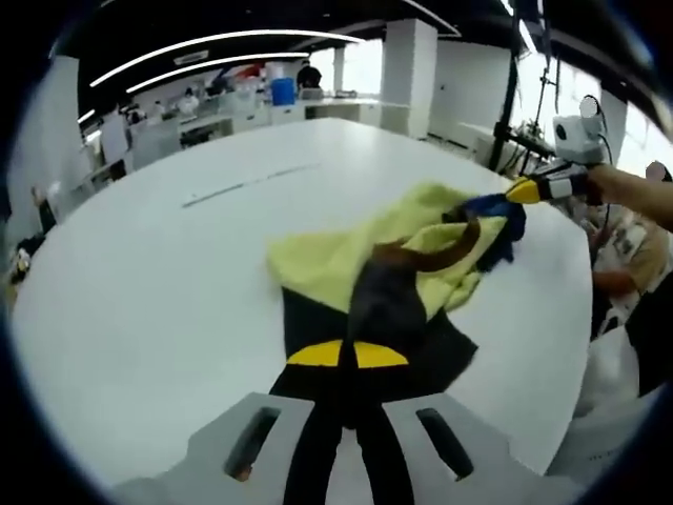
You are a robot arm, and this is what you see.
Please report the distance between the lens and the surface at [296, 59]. 179.7 in.
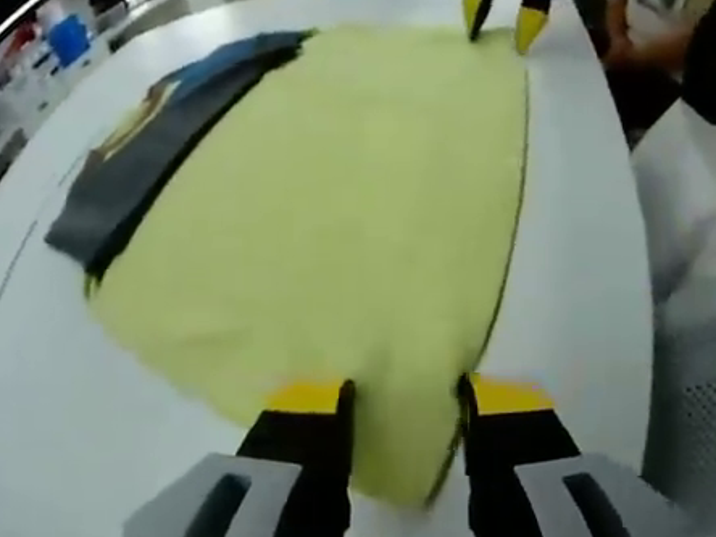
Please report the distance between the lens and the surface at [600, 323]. 4.6 in.
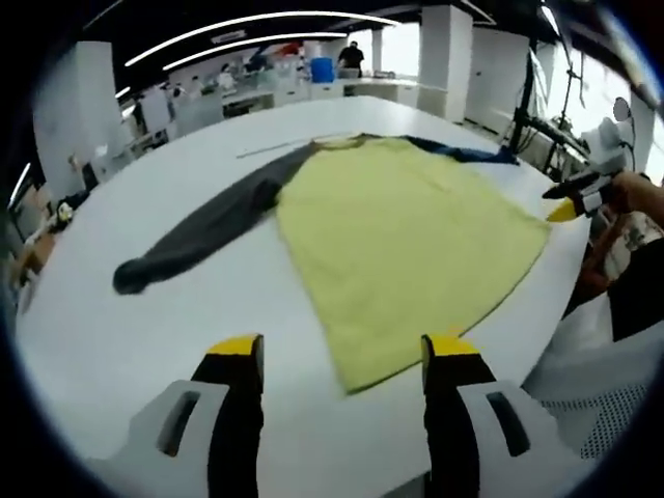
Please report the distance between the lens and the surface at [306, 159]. 14.8 in.
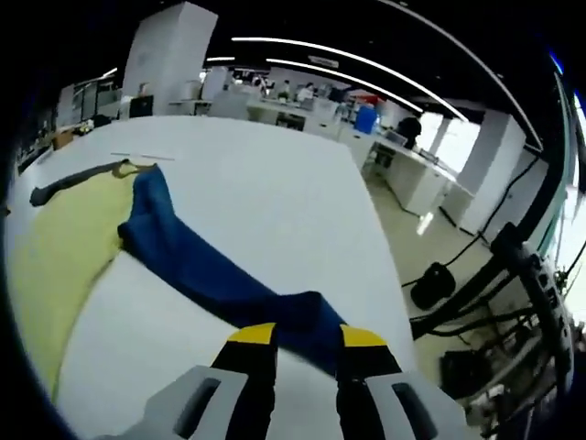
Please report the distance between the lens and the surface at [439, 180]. 83.6 in.
